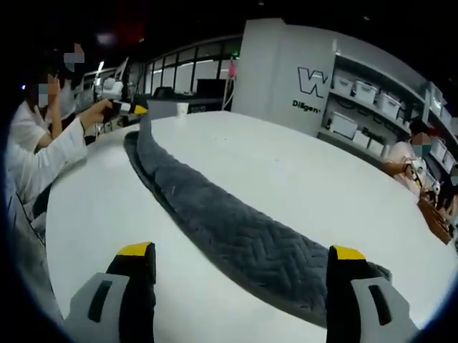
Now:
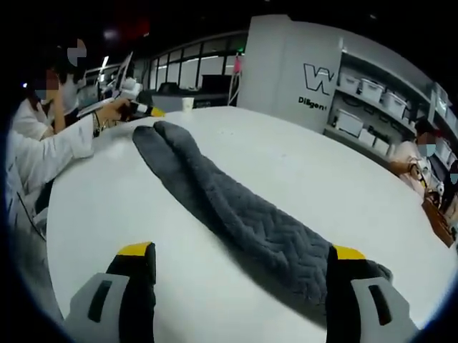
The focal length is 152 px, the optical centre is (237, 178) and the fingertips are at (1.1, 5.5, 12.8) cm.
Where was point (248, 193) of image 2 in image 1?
[241, 205]
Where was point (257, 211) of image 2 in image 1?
[253, 226]
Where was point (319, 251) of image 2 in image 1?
[319, 262]
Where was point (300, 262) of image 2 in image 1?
[302, 277]
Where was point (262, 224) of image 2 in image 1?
[261, 240]
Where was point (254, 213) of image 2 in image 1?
[250, 229]
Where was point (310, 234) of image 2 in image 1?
[309, 244]
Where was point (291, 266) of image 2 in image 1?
[293, 282]
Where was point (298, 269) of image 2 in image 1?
[300, 285]
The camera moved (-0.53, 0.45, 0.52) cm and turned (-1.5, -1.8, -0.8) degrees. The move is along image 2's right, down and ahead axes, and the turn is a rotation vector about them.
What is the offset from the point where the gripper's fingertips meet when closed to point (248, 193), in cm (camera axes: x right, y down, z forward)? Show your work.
Same point in image 1: (241, 205)
Lens distortion: small
Without the rotation = (241, 205) rotated by (1.5, 1.8, 0.8) degrees = (245, 201)
Disparity in y = 201 − 193 = 8 px, too small to triangulate
Depth by eye ≈ 24.5 cm
Right of the camera = (x − centre x) × depth ÷ focal length = (248 − 237) × 24.5 ÷ 152 = 1.8 cm
Down from the camera = (y − centre y) × depth ÷ focal length = (193 − 178) × 24.5 ÷ 152 = 2.4 cm
Offset = (right, down, depth) − fingertips = (1.8, 2.4, 24.5) − (1.1, 5.5, 12.8) = (0.7, -3.1, 11.7) cm
Between the fingers? no
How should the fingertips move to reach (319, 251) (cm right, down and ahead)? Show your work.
Same point in image 1: (319, 262)
Lens distortion: too large to triangulate
Depth by eye ≈ 15.2 cm
Right of the camera ≈ 10.1 cm
Down from the camera ≈ 9.1 cm
Offset = (right, down, depth) − fingertips = (10.1, 9.1, 15.2) − (1.1, 5.5, 12.8) = (9.0, 3.6, 2.4) cm
Between the fingers? no
